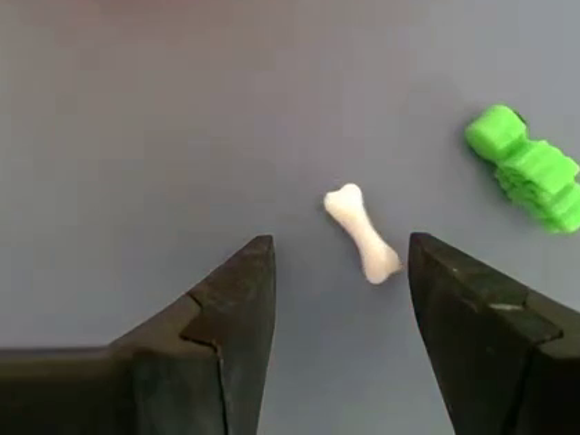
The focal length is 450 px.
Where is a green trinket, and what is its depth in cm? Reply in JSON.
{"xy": [530, 167], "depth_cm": 10.3}
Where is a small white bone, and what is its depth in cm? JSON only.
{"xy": [361, 234], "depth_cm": 10.9}
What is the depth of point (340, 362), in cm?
11.1
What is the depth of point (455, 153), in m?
0.115
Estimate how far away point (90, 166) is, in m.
0.104
